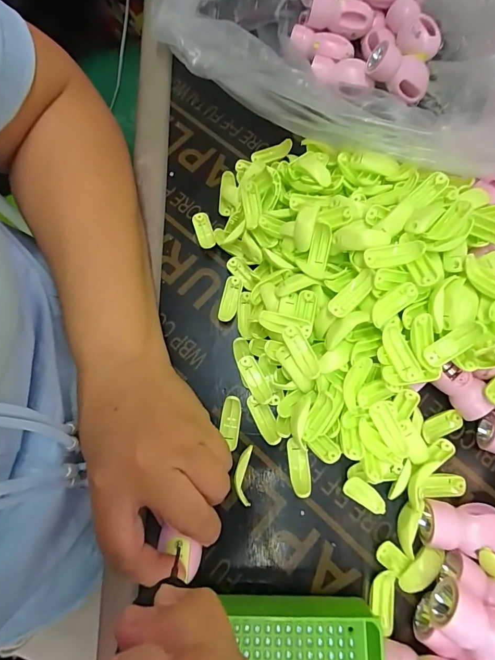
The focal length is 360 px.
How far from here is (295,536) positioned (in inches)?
10.95

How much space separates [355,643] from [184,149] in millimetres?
430

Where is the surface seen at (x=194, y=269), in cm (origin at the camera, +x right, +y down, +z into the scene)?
(-4.8, -5.7, 33.2)

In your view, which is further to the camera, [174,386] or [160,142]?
[160,142]

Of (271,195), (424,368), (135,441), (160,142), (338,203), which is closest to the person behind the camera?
(135,441)

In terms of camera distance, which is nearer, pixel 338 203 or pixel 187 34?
pixel 338 203

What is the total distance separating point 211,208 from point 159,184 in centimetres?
5.7

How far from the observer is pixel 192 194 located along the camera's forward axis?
1.149 ft

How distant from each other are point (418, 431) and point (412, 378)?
0.159ft

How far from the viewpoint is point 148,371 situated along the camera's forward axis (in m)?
0.26

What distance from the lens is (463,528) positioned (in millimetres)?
254

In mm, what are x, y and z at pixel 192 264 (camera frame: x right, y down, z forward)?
(-50, -62, 334)

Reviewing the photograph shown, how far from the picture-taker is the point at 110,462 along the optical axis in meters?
0.22

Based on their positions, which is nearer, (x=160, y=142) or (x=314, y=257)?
(x=314, y=257)

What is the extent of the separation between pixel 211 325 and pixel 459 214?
212mm

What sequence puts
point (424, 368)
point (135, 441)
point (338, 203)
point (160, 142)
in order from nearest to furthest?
point (135, 441) < point (424, 368) < point (338, 203) < point (160, 142)

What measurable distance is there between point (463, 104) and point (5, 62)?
382 mm

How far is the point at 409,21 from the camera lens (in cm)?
33.0

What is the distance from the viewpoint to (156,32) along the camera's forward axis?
1.128 feet

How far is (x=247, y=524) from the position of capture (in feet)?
0.92

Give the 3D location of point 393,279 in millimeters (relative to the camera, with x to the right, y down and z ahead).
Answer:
(106, -37, 254)

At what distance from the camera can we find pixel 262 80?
0.976 ft

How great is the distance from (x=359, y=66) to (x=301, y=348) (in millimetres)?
294
